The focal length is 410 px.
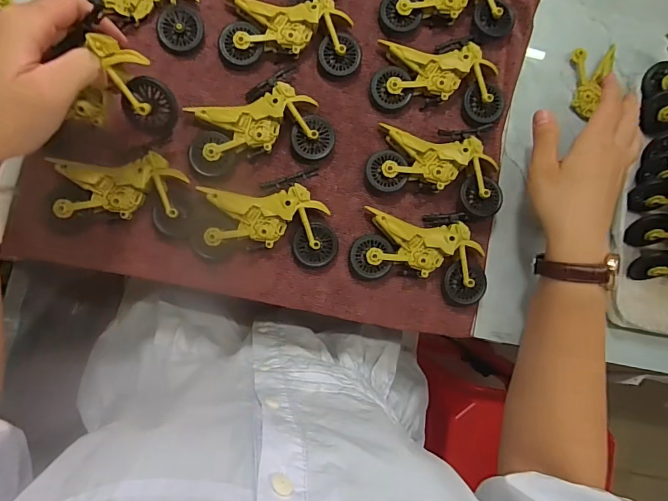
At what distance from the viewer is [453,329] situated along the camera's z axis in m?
0.36

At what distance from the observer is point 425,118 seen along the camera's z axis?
1.215ft

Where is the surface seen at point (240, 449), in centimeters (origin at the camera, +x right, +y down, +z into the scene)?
(-5.1, 10.8, 21.9)

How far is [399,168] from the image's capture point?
13.68 inches

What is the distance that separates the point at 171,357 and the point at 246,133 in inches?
7.90

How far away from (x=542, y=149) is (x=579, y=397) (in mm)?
195

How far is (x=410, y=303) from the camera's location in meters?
0.36

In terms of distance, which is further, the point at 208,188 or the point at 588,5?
the point at 588,5

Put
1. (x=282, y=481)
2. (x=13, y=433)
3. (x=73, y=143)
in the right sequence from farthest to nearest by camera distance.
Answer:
(x=73, y=143) > (x=13, y=433) > (x=282, y=481)

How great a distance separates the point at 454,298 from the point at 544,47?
0.831ft

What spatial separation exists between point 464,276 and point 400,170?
10.4cm

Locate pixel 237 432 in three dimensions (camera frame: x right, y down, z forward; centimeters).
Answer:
(-5.6, 10.5, 23.3)

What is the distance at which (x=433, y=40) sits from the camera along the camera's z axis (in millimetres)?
374

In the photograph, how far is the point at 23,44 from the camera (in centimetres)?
20.6

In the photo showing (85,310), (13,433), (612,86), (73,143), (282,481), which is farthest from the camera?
(85,310)

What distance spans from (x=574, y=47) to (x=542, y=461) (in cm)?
36.6

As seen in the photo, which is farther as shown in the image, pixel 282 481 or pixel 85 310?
pixel 85 310

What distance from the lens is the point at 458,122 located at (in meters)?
0.37

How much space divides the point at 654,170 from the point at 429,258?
0.23m

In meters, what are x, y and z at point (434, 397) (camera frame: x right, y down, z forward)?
(0.179, 0.264, 0.749)

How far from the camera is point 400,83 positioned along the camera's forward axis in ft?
1.16

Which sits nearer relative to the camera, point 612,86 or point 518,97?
point 612,86

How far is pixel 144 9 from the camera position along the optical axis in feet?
1.07
